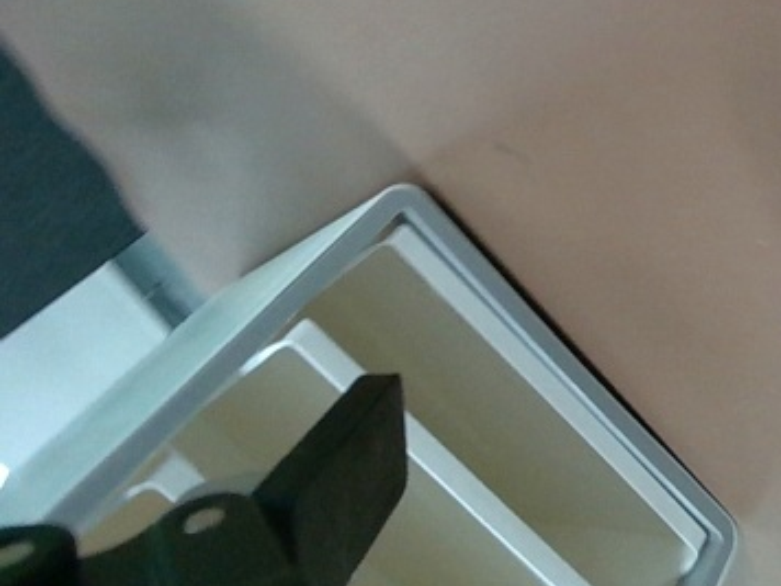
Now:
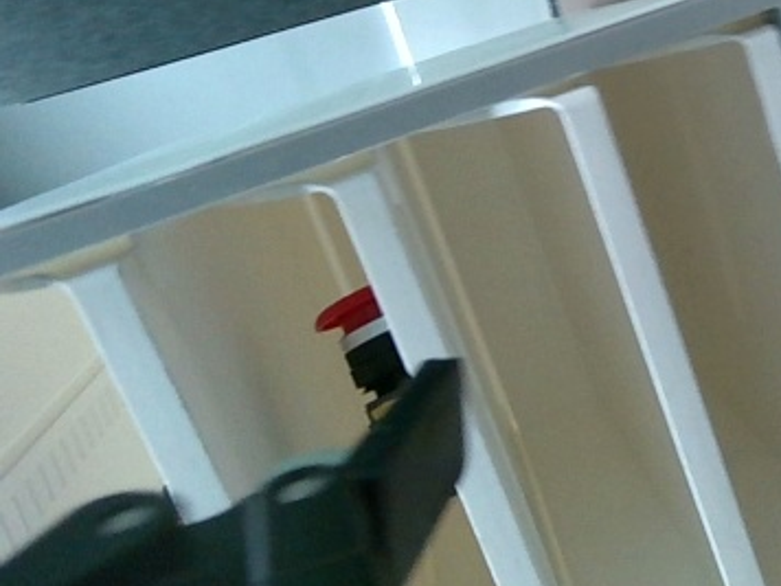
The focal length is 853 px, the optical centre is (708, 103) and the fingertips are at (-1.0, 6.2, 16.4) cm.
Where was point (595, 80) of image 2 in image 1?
[305, 313]
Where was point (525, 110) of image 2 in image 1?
[267, 357]
